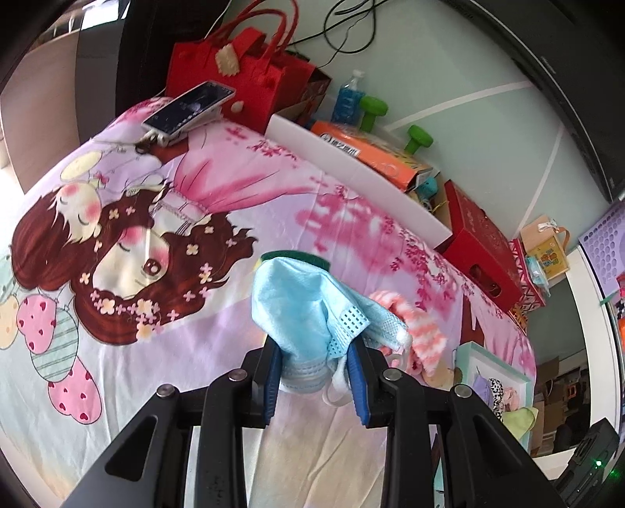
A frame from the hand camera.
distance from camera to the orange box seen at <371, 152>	396 mm
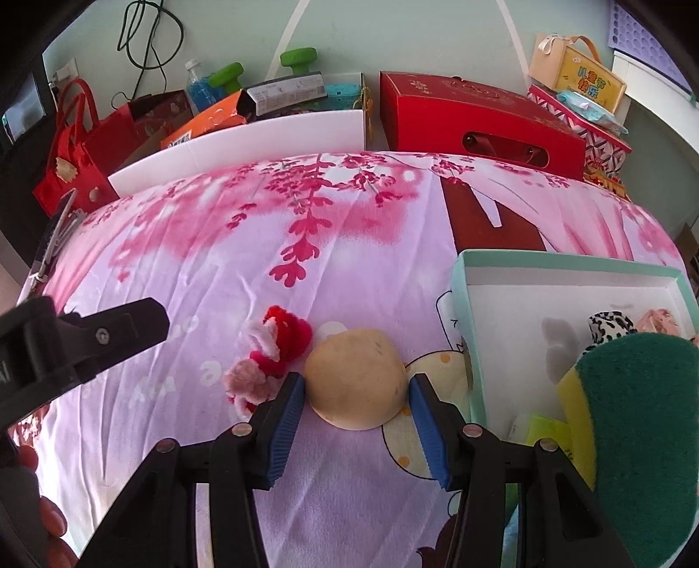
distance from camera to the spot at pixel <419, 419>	99 mm
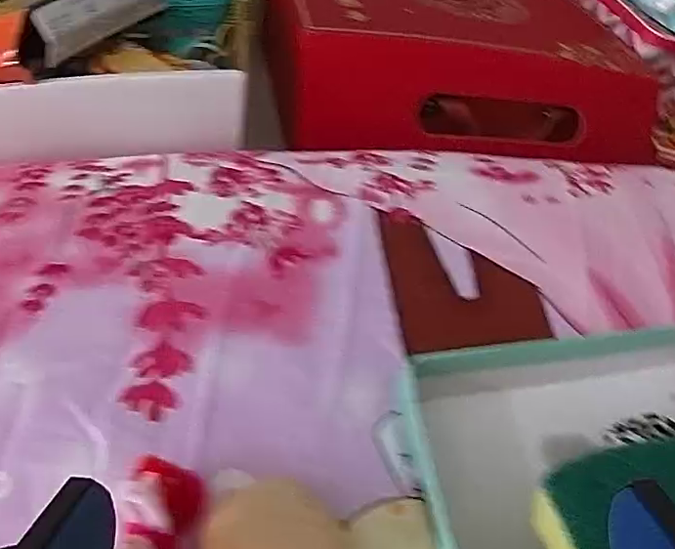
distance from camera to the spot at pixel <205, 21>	497 mm
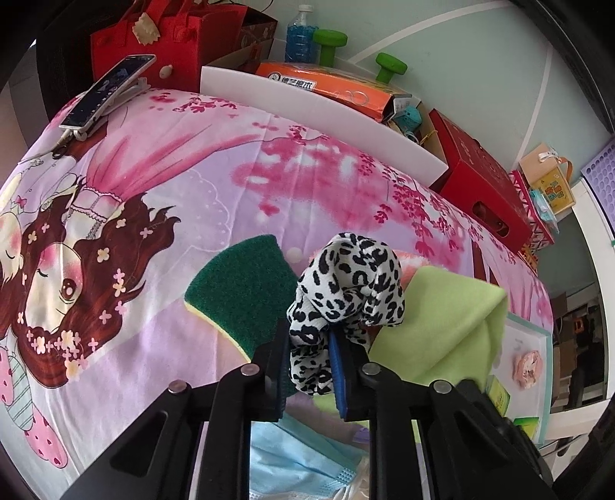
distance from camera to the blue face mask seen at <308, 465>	109 mm
